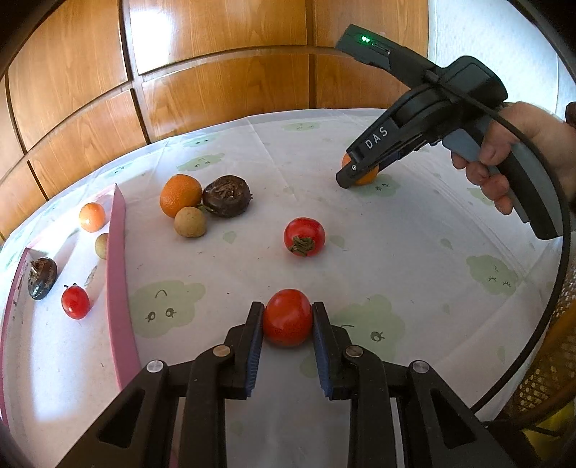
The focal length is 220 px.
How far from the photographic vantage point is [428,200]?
0.653 ft

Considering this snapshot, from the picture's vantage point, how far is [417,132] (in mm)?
105

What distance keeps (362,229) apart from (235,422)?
15.9 centimetres

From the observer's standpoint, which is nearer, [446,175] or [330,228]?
[330,228]

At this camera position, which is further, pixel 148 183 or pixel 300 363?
pixel 148 183

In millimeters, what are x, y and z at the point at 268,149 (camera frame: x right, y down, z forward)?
(-24, -140, 281)

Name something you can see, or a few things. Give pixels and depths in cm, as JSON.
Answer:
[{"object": "pink tray", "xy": [117, 252], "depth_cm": 14.3}, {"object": "tablecloth", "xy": [396, 230], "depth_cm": 16.9}, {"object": "tomato", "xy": [287, 317], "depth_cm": 10.0}]

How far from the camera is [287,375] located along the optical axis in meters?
0.100

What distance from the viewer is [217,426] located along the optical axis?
0.133ft

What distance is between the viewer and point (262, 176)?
23.2 centimetres

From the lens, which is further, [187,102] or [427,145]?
[187,102]

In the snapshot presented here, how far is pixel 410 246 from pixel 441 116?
0.337 feet

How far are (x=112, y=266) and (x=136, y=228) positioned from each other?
76 millimetres

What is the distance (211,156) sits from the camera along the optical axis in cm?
28.0

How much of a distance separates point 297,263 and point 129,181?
0.946ft

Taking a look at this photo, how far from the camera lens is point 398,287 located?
0.434 ft

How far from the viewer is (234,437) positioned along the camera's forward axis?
77 mm

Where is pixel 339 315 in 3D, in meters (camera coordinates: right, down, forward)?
(0.031, 0.038, 0.122)
